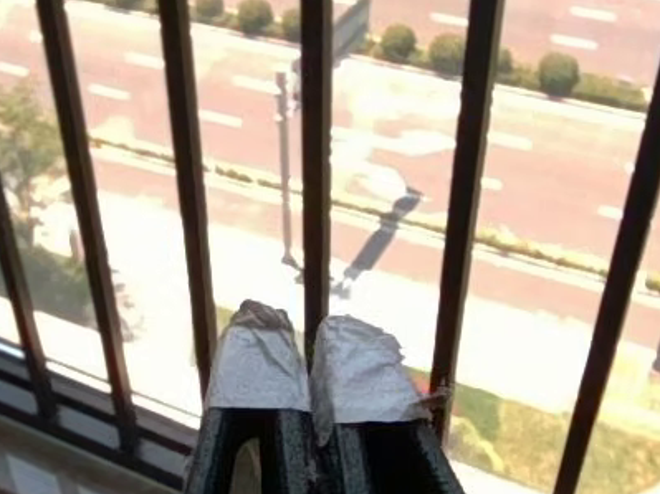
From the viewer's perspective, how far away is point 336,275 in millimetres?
1033

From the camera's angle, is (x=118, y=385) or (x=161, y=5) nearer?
(x=161, y=5)

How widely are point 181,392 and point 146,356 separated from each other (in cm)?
6.0

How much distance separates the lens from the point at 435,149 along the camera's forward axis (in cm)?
90.0

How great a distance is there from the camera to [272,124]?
0.971 metres

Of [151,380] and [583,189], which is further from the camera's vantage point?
[151,380]

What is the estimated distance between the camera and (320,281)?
102.6 centimetres

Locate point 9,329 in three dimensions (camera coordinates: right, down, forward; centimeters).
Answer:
(-44.1, 11.1, 142.4)

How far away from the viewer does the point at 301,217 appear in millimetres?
1012

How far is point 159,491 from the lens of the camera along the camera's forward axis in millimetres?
1408

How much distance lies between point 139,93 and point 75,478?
63.7 cm

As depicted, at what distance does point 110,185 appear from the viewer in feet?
3.703

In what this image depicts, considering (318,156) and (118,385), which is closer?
(318,156)

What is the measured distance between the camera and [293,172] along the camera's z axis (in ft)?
3.239

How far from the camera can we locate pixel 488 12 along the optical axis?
0.806 m

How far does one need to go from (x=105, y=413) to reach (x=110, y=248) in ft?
1.029

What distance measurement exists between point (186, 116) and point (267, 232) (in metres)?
0.135

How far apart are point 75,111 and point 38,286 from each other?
0.308 metres

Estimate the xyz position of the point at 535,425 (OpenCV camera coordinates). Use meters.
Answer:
(0.189, 0.168, 1.016)

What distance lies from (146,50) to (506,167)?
0.353 m

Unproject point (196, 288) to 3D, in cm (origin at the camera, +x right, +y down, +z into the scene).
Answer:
(-14.5, 4.4, 112.9)
